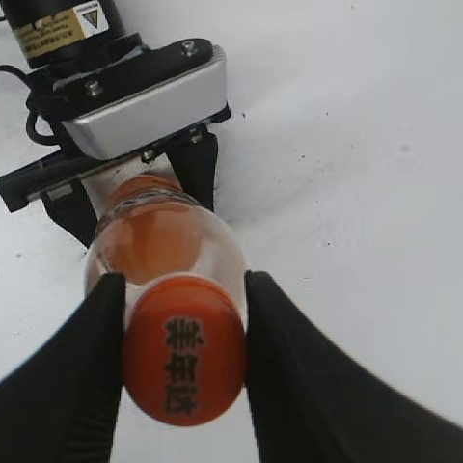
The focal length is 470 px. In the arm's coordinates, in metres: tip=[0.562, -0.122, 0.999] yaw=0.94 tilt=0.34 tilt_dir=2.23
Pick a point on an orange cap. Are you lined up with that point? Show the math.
Orange cap: at (184, 349)
Going straight down, the gripper lands at: (186, 312)
Error right in the image ~ -0.002 m
Error up in the image ~ -0.003 m
Image right, in the arm's axes = (cos(yaw), sin(yaw)) = (cos(0.94), sin(0.94)) = (0.590, 0.808)
Image up, in the arm's axes = (-sin(yaw), cos(yaw)) = (-0.808, 0.590)
Move = error right * image right + error up * image up = -0.002 * (0.590, 0.808) + (-0.003) * (-0.808, 0.590) = (0.001, -0.003) m
Goal = tip + move = (0.562, -0.122) + (0.001, -0.003) = (0.563, -0.125) m
Length of the move = sqrt(0.001**2 + (-0.003)**2) = 0.003 m
Lined up (within 0.02 m)? 0.003 < 0.02, so yes
